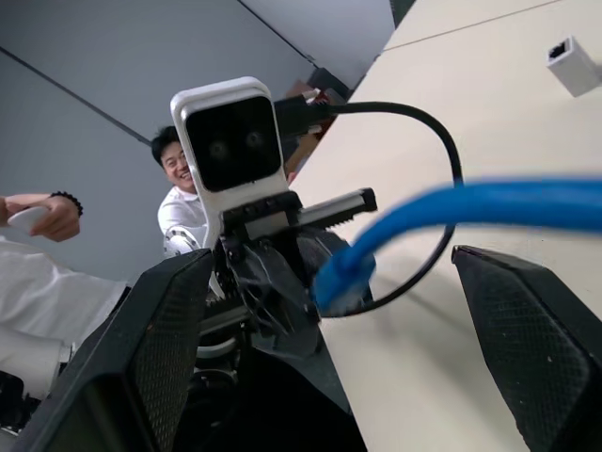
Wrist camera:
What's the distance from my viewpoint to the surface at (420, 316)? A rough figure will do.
It's about 27 centimeters away.
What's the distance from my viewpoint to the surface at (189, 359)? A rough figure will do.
It's about 8 centimeters away.
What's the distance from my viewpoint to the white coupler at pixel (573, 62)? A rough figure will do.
It's about 24 centimeters away.
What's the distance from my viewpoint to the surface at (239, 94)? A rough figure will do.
It's about 16 centimeters away.
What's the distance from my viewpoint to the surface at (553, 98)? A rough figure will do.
It's about 28 centimeters away.
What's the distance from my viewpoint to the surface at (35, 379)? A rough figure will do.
It's about 30 centimeters away.
